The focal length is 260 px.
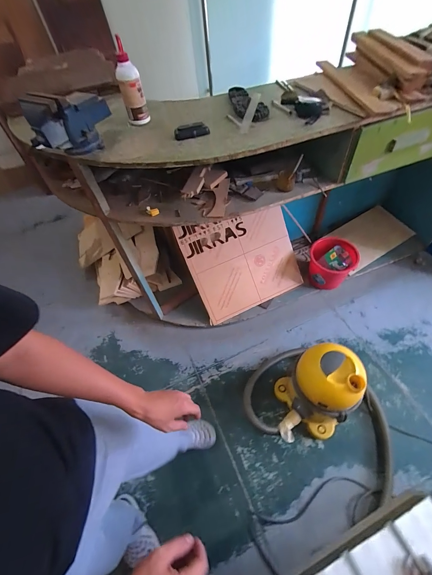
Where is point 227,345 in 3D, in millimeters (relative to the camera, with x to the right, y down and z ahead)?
(73, 341, 1502)

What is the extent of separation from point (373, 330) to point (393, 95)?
1.133m

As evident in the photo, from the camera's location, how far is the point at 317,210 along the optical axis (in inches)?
70.44

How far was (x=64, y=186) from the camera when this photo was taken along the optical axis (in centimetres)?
116.9

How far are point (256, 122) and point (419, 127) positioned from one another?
572 mm

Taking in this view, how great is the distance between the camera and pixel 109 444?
1.837 feet

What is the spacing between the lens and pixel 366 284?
1.678 m

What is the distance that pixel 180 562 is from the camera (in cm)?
36.9

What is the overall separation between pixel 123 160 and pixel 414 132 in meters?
0.995

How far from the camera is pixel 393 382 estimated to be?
1294 mm

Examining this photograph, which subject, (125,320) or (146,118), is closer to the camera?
(146,118)

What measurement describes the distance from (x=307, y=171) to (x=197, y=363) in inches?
43.21

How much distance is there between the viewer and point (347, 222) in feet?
6.203

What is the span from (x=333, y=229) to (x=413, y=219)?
1.633 feet

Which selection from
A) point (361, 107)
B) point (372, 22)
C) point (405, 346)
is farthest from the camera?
point (372, 22)

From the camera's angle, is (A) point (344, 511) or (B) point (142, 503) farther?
(B) point (142, 503)

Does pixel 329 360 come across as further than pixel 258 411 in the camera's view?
No

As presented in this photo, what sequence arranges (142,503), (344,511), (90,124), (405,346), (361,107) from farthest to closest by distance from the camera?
(405,346) > (142,503) > (344,511) > (361,107) > (90,124)

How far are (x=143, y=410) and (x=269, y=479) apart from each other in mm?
944

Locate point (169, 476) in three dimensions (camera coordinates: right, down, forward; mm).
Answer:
(-210, 869, 1175)

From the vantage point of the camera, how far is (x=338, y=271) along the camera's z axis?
1.467 m

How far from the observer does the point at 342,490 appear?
3.458ft

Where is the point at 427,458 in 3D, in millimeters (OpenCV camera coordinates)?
(919, 747, 1081)
